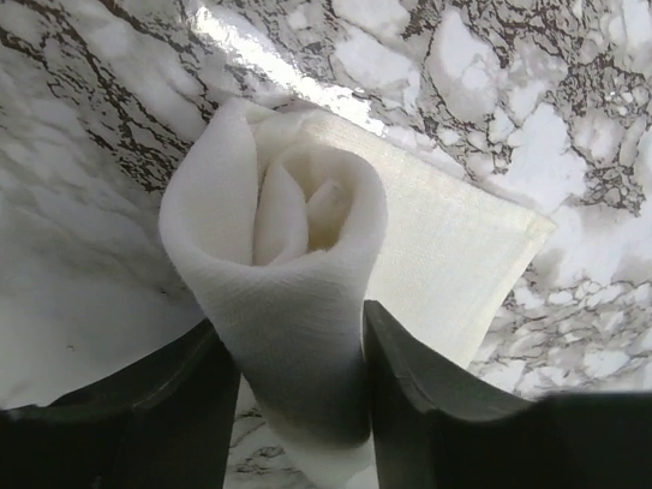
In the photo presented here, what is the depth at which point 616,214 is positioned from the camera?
24.2 cm

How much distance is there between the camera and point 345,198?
12.1 cm

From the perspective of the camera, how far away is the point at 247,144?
119 millimetres

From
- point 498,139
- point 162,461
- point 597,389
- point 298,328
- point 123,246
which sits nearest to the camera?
point 162,461

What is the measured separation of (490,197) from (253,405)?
0.122m

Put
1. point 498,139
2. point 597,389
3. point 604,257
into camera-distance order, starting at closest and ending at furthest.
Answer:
point 498,139
point 604,257
point 597,389

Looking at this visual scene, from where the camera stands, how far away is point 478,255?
196 mm

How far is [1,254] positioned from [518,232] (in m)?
0.185

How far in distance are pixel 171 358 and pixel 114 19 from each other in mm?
72

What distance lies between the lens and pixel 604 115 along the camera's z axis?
0.197 meters

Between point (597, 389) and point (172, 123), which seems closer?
point (172, 123)

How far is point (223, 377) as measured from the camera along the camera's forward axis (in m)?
0.119

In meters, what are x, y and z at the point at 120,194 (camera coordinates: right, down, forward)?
(-0.051, -0.013, 0.116)

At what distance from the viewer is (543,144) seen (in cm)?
18.6

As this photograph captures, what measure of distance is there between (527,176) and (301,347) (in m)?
0.133

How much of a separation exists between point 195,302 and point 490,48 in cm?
12.3

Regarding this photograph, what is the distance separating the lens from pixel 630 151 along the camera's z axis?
220 mm

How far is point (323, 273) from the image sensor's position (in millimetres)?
95

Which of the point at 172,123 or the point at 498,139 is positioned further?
the point at 498,139

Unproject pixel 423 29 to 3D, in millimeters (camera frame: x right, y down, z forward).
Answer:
(28, -62, 136)

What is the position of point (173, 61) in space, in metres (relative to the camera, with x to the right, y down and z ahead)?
(-0.035, -0.042, 0.108)

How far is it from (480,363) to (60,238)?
20.9 centimetres

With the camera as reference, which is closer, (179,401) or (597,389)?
(179,401)
